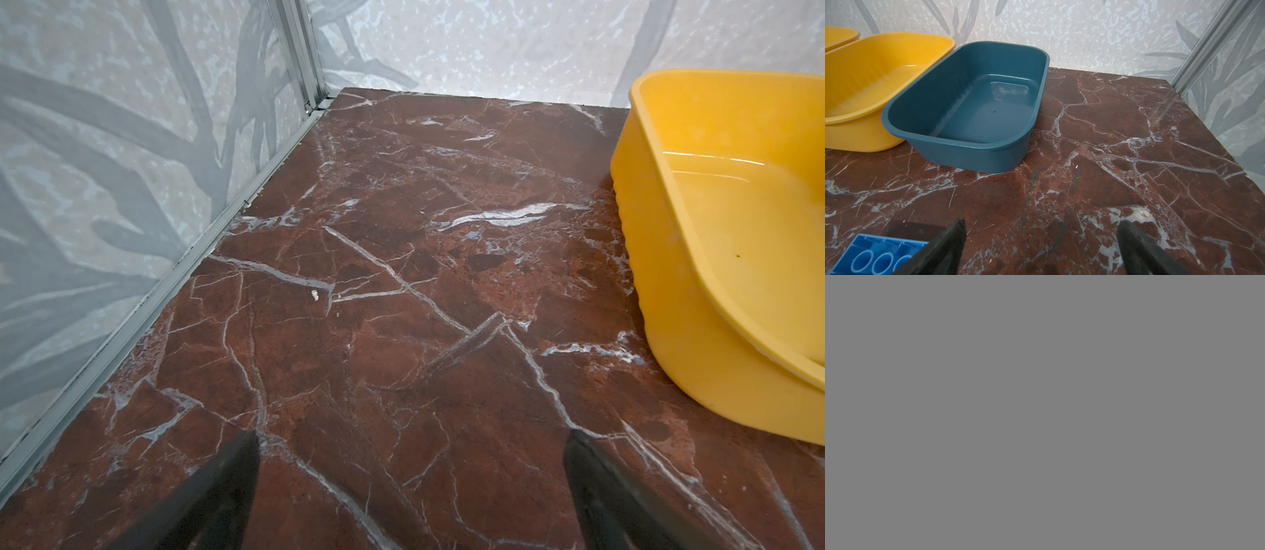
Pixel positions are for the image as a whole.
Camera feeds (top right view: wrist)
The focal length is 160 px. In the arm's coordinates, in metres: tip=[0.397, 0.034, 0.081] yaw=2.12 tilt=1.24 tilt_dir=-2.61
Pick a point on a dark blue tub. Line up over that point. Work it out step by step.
Dark blue tub: at (972, 157)
Going straight down, the gripper lands at: (1032, 253)
Offset right in the image ≈ -0.065 m
Offset up in the image ≈ 0.069 m
Image right, in the arm's axes = (cos(yaw), sin(yaw)) = (cos(2.12), sin(2.12)) = (-0.522, 0.853)
Image up, in the arm's axes = (-sin(yaw), cos(yaw)) = (-0.853, -0.522)
Move = offset right * image right + offset up * image up = -0.065 * (-0.522, 0.853) + 0.069 * (-0.853, -0.522) = (-0.025, -0.091) m
Target = tip + move = (0.397, 0.034) + (-0.025, -0.091) = (0.372, -0.057) m
Distance to move = sqrt((-0.025)^2 + (-0.091)^2) = 0.094 m
Lined up before moving (within 0.02 m)? 0.094 >= 0.02, so no
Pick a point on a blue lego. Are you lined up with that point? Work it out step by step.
Blue lego: at (879, 254)
Going straight down, the gripper lands at: (1032, 253)
Offset right in the image ≈ -0.131 m
Offset up in the image ≈ -0.003 m
Image right, in the arm's axes = (cos(yaw), sin(yaw)) = (cos(2.12), sin(2.12)) = (-0.522, 0.853)
Image up, in the arm's axes = (-sin(yaw), cos(yaw)) = (-0.853, -0.522)
Move = offset right * image right + offset up * image up = -0.131 * (-0.522, 0.853) + (-0.003) * (-0.853, -0.522) = (0.071, -0.110) m
Target = tip + move = (0.397, 0.034) + (0.071, -0.110) = (0.468, -0.076) m
Distance to move = sqrt(0.071^2 + (-0.110)^2) = 0.131 m
Lined up (within 0.02 m)? 0.131 >= 0.02, so no
